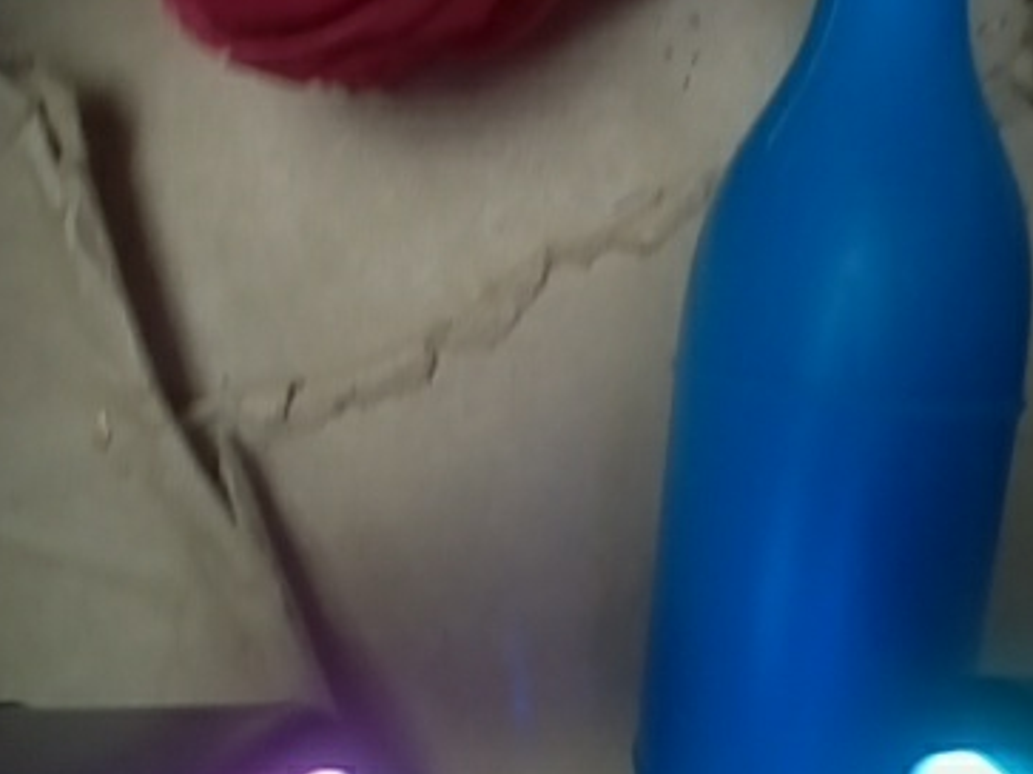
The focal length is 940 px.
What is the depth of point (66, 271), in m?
0.111
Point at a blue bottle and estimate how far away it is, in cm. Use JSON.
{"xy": [857, 317], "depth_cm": 8.3}
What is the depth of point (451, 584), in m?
0.116
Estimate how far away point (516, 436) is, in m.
0.114
